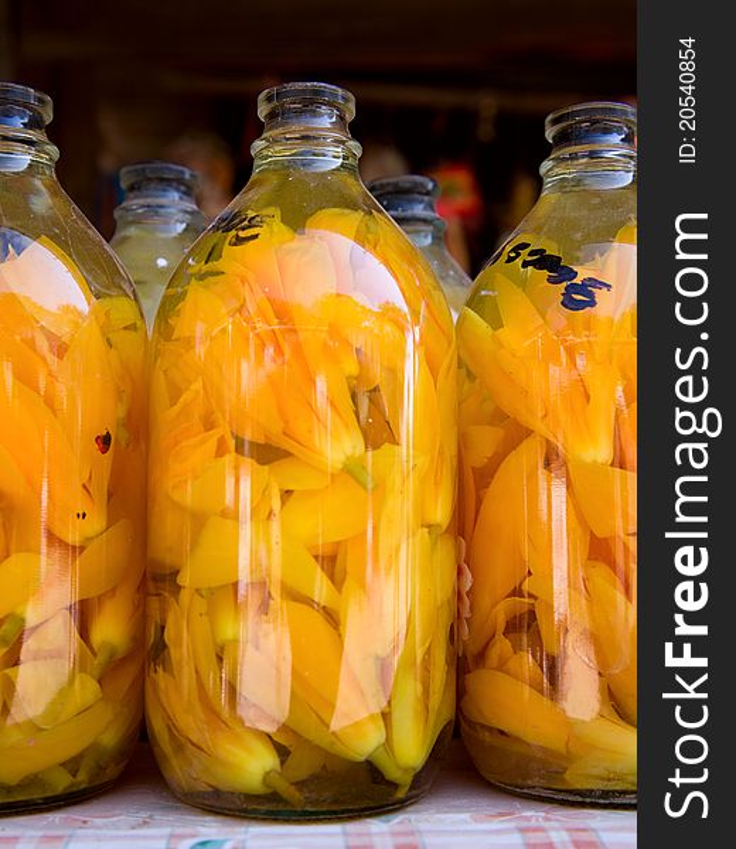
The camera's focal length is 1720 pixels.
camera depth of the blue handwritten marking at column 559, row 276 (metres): 0.549
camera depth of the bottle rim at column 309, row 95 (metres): 0.549
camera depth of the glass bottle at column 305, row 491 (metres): 0.510
